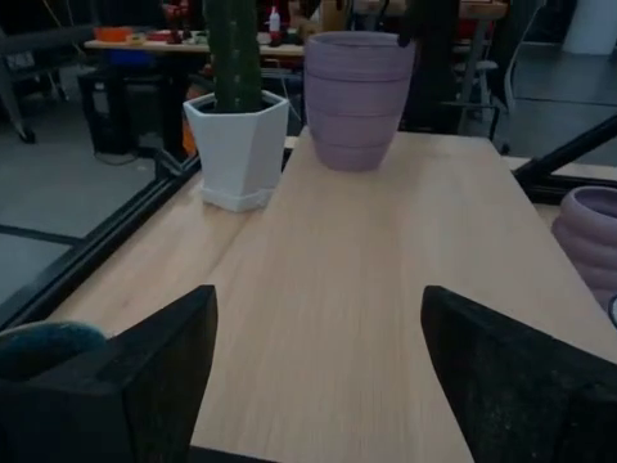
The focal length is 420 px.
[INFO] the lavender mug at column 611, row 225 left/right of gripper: right
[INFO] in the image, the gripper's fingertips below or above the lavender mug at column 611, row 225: below
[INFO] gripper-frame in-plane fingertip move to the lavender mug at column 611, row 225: right 28.4 centimeters, then down 6.5 centimeters
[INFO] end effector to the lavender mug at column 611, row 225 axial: 26.2 centimeters
